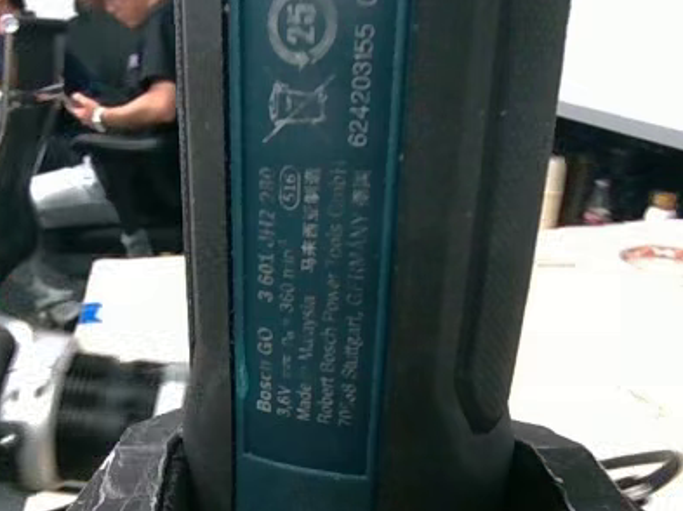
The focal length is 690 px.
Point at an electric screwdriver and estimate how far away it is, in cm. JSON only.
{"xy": [384, 79], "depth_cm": 5.6}
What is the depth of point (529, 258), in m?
0.063
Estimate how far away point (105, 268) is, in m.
0.702
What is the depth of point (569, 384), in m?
0.473
